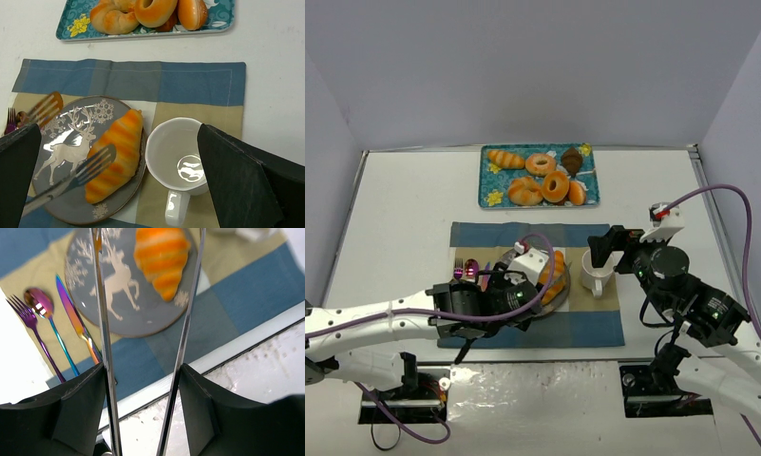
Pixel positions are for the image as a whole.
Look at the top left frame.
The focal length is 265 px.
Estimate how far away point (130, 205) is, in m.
0.389
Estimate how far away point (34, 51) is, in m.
0.625
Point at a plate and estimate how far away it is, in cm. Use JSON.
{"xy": [72, 207], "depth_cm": 41.2}
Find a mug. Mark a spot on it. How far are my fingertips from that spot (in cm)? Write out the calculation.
Where the fingertips would meet: at (117, 129), depth ≈ 14.9 cm
Mug: at (179, 157), depth ≈ 35.6 cm
Forward = object depth - fingertip depth = 35.6 - 14.9 = 20.7 cm
Right of the fingertips ≈ 8.5 cm
Down from the fingertips ≈ 6.7 cm
Total distance = √(forward² + right² + down²) = √(20.7² + 8.5² + 6.7²) = 23.4 cm
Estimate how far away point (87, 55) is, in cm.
55.9
